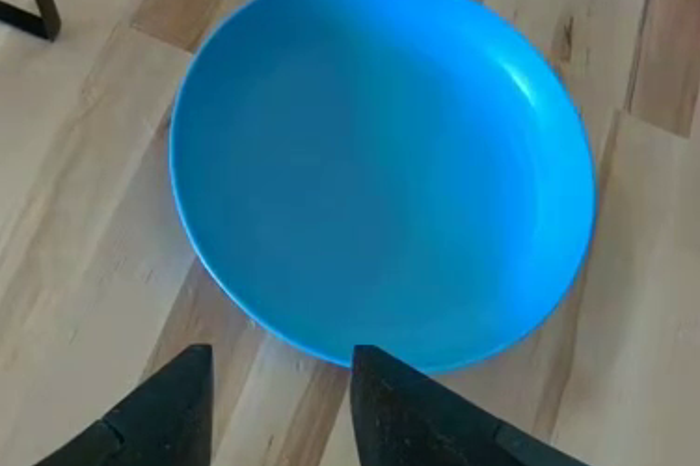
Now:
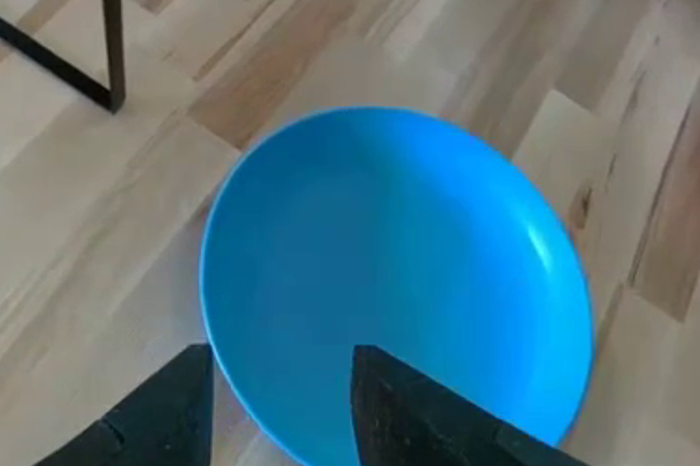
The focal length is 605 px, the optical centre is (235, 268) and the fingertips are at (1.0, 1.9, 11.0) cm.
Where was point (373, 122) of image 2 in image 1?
out of view
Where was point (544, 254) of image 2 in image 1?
[532, 96]
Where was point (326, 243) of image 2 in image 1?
[302, 130]
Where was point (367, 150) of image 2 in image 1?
[328, 21]
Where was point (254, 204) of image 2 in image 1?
[216, 104]
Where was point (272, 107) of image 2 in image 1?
out of view
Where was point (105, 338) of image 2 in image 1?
[93, 272]
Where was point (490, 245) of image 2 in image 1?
[475, 99]
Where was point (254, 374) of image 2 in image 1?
[252, 280]
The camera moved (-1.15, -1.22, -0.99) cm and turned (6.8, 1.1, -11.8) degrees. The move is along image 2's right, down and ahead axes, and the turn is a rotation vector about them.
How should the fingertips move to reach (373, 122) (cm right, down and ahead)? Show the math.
In image 1: out of view, so can't triangulate
Depth ≈ 32.4 cm
Right of the camera = (x - centre x) * depth / focal length = (373 - 235) * 32.4 / 605 = 7.4 cm
Down from the camera = (y - centre y) * depth / focal length = (122 - 268) * 32.4 / 605 = -7.8 cm
Offset = (right, down, depth) - fingertips = (7.4, -7.8, 32.4) - (1.0, 1.9, 11.0) = (6.4, -9.7, 21.4) cm
Is that point where the fingertips would close? no
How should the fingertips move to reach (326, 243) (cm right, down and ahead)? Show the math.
In image 1: (302, 130)
Lens distortion: small
Corrected for the turn = (302, 130) rotated by (-6.8, -1.1, 11.8) degrees = (308, 219)
Parallax in y = 219 - 243 = -24 px
Pixels from centre = 219 - 268 = -49 px
Depth = (focal length * move down - pixels from centre * move ahead) / parallax = (605 * (-1.22) - (-49) * (-0.99)) / (-24) = (-738.1 - 48.51) / (-24) = -786.61 / (-24) = 32.8 cm
Right of the camera = (x - centre x) * depth / focal length = (326 - 235) * 32.8 / 605 = 4.9 cm
Down from the camera = (y - centre y) * depth / focal length = (243 - 268) * 32.8 / 605 = -1.4 cm
Offset = (right, down, depth) - fingertips = (4.9, -1.4, 32.8) - (1.0, 1.9, 11.0) = (3.9, -3.3, 21.8) cm
Is that point where the fingertips would close? no
